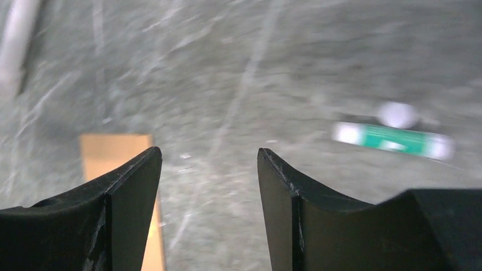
(1) Relative to the gripper, is the green label on the left? (yes/no)
Solution: no
(2) Give the lateral move that would center the gripper on the small white cap @ (397, 114).
Solution: right by 143mm
(3) how far in front of the tool tip is the green label, along the approach
Solution: 46mm
